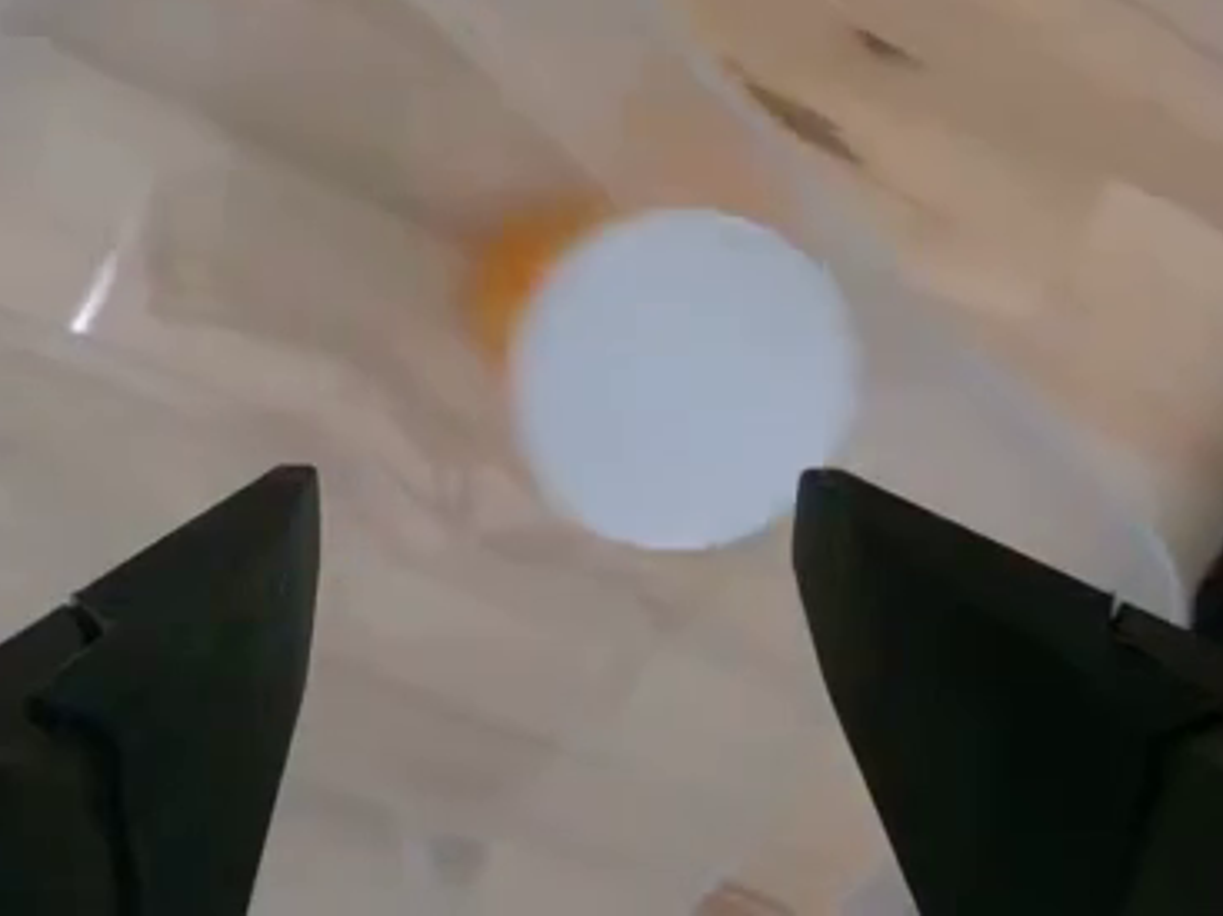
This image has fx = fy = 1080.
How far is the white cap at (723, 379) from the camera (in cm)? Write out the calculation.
Physical size ≈ 4.6 cm
Edges: (511, 379), (858, 379)
Size in pixels = 858 − 511 = 347 px
Depth = focal length × physical size ÷ size in pixels = 1080 × 4.6 ÷ 347 = 14.3 cm
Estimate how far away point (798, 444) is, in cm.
14.3
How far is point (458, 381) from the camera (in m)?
0.210
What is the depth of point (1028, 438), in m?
0.224
